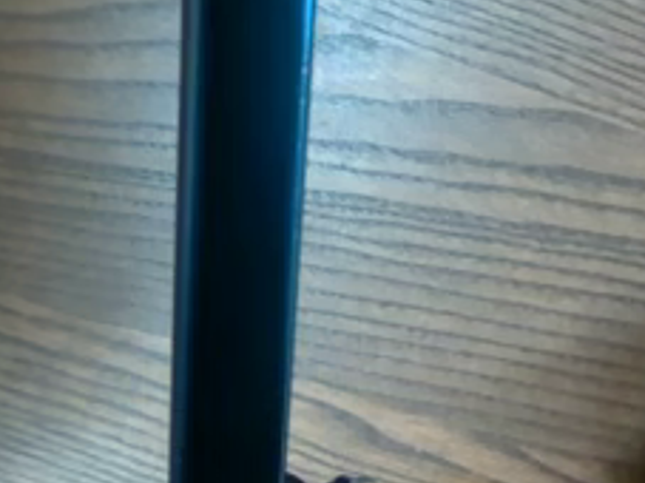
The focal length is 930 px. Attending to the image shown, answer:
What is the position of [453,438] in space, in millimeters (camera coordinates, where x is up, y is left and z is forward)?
(-72, -46, 347)

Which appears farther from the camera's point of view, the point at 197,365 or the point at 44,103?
the point at 44,103

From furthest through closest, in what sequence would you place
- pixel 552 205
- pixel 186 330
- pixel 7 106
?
1. pixel 552 205
2. pixel 7 106
3. pixel 186 330

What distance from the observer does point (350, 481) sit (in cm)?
34.1

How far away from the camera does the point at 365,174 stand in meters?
0.321

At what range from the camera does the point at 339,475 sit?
33.9 centimetres

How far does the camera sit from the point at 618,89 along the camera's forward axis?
337mm

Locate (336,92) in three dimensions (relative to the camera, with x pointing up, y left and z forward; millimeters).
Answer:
(50, -4, 313)

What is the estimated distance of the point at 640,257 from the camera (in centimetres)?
35.1

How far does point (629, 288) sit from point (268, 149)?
30.9cm

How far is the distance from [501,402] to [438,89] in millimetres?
116

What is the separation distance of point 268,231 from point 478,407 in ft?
0.960

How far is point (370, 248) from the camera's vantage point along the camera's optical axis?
0.326 m

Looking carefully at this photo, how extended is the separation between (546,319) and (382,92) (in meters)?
0.103

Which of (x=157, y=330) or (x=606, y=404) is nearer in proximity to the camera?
(x=157, y=330)

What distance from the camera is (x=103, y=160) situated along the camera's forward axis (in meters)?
0.299

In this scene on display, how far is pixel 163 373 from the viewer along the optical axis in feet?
1.037

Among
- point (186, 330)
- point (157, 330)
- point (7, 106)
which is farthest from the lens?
point (157, 330)

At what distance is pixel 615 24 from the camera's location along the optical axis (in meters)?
0.333

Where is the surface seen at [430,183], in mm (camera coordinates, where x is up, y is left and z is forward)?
(20, -36, 327)

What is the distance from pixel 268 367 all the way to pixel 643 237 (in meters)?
0.303

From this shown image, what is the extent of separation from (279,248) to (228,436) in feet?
0.050

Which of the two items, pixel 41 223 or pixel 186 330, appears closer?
pixel 186 330
